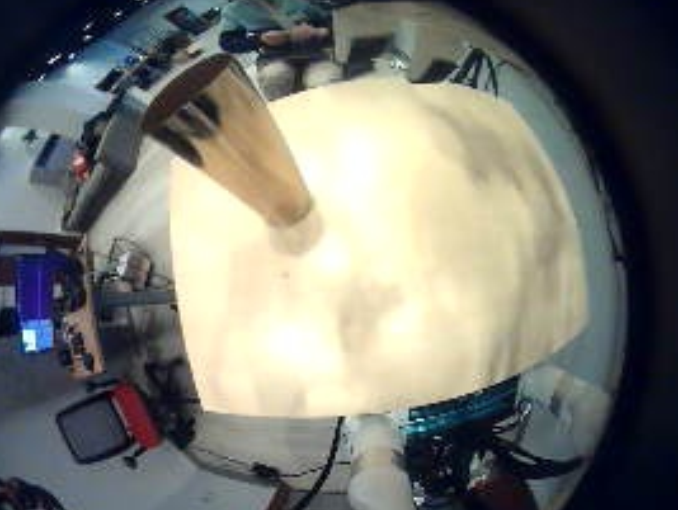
From the camera's viewpoint, the farther of the point at (x=323, y=326) and the point at (x=212, y=199) is the point at (x=212, y=199).
From the camera's viewpoint, the farther of the point at (x=275, y=419) and the point at (x=143, y=158) is the point at (x=143, y=158).
From the camera's viewpoint, the farther of the point at (x=260, y=244) and the point at (x=430, y=338) is the point at (x=260, y=244).
